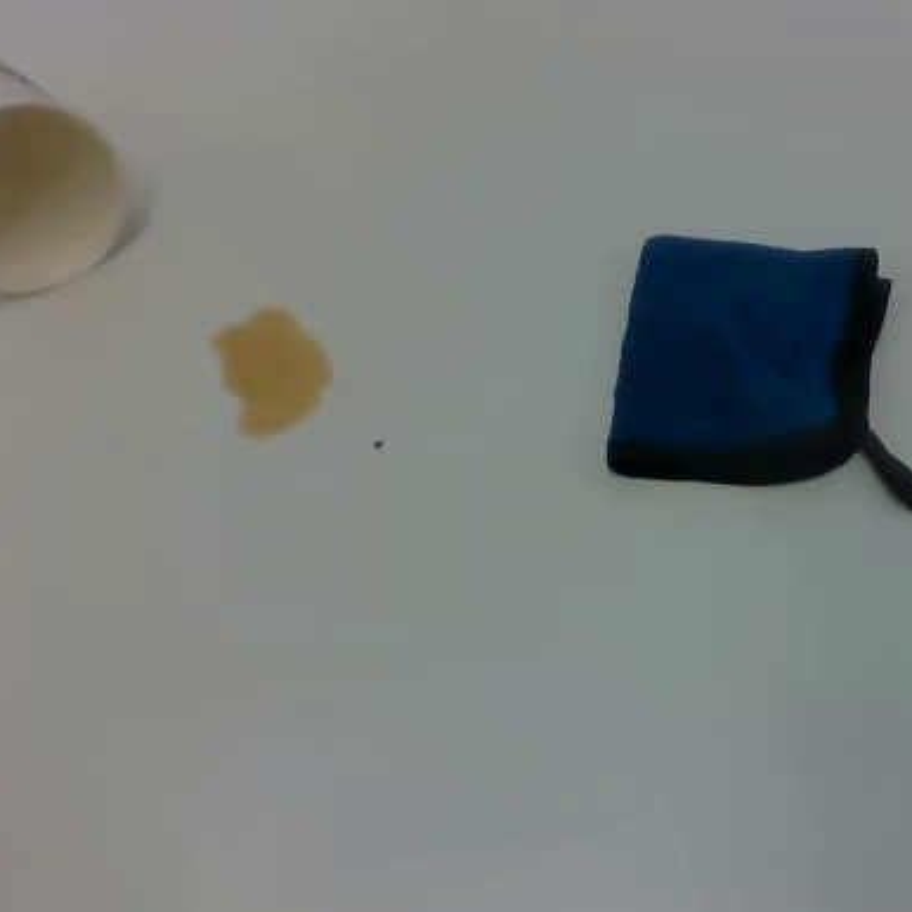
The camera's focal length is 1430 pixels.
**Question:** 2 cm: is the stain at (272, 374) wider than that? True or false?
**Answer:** true

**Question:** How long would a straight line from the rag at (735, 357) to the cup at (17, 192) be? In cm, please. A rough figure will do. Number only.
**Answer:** 32

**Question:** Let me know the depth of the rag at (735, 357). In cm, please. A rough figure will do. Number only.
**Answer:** 60

